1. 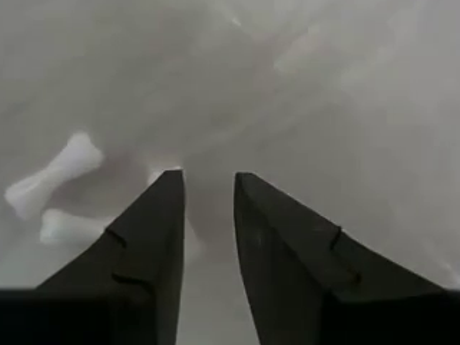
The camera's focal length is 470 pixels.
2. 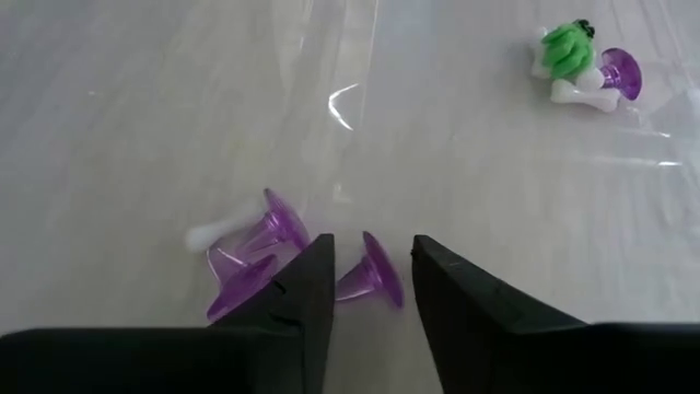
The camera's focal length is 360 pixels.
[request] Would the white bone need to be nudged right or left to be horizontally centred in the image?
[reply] left
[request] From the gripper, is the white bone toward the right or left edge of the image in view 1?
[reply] left
